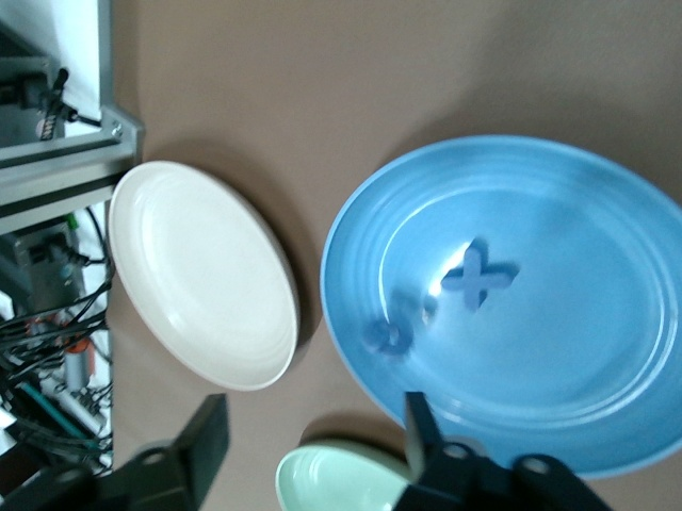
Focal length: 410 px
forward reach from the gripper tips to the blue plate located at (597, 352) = 1.7 in.
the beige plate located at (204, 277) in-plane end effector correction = Left 4.1 in and up 0.8 in.
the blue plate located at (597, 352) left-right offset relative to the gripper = Right 5.5 in.
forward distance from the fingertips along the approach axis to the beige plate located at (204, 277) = 7.4 in.
